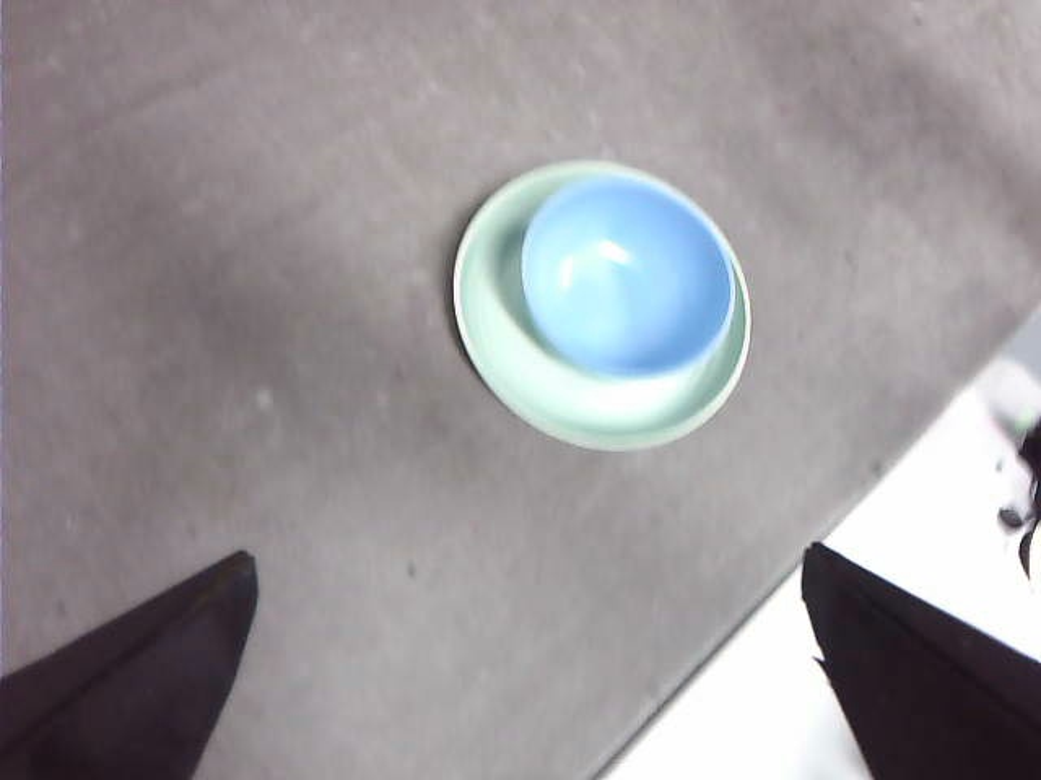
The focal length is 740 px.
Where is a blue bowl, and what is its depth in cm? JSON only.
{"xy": [627, 272], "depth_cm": 51.3}
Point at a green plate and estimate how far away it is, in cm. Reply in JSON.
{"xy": [602, 413], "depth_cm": 47.9}
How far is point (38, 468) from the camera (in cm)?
41.1
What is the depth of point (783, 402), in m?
0.513
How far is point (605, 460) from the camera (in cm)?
47.5
